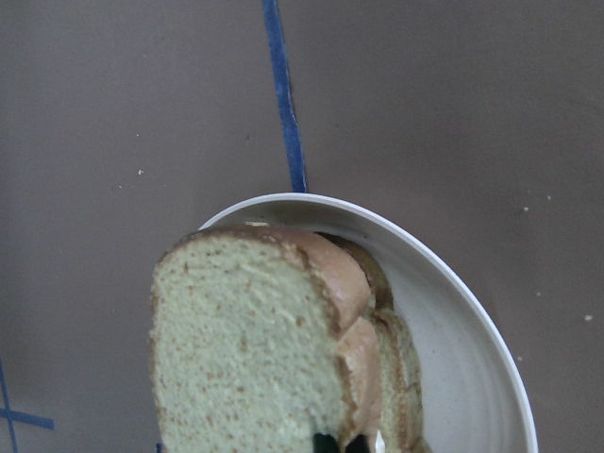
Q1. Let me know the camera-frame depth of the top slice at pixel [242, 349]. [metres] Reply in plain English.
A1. The top slice at pixel [242, 349] sits about 0.150 m away.

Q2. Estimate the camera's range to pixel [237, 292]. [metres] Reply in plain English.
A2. 0.149 m, roughly.

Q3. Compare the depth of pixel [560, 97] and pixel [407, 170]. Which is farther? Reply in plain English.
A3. Farther: pixel [407, 170]

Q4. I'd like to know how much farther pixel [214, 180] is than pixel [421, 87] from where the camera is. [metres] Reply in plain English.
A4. It's 0.070 m deeper.

